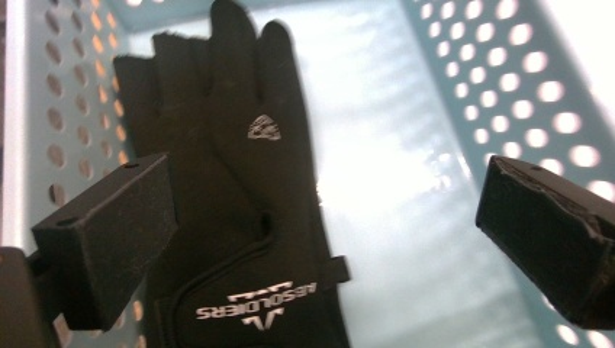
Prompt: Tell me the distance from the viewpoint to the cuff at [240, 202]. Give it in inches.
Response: About 6 inches

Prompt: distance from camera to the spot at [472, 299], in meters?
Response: About 0.17 meters

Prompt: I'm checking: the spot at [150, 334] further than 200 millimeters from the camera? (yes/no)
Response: No

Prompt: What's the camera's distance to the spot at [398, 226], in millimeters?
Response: About 179 millimeters

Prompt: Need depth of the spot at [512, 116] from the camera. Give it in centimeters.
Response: About 16 centimeters

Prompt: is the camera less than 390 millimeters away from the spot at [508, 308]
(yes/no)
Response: Yes

